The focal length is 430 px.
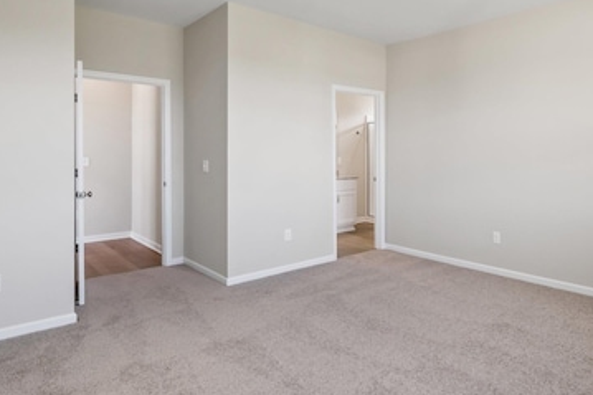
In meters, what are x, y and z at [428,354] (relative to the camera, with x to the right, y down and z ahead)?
(0.83, 0.96, 2.62)

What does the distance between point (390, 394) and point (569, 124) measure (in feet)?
9.06

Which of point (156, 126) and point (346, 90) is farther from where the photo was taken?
point (156, 126)

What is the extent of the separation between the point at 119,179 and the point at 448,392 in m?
5.91

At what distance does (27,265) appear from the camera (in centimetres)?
343

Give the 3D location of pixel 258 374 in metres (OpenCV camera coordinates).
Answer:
(-0.17, 0.97, 2.61)

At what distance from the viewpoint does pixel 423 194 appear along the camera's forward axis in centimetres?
489

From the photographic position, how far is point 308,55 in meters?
4.64

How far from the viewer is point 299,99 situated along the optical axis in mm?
4627

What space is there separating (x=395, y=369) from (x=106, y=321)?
7.27 feet

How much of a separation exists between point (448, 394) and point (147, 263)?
403 cm

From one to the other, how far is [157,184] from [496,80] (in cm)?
436

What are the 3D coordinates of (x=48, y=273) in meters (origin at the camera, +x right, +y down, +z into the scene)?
(-1.65, 0.49, 3.50)

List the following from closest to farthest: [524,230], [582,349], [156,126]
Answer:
1. [582,349]
2. [524,230]
3. [156,126]

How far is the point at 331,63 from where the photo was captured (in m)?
4.82

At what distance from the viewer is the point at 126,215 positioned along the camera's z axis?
278 inches

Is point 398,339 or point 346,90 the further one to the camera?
point 346,90

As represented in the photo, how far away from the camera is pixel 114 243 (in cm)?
668

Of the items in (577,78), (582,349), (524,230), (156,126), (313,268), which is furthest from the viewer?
(156,126)

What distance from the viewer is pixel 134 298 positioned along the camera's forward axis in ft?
13.6

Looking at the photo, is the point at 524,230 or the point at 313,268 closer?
the point at 524,230

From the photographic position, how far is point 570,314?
118 inches

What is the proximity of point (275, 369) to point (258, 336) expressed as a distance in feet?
1.65
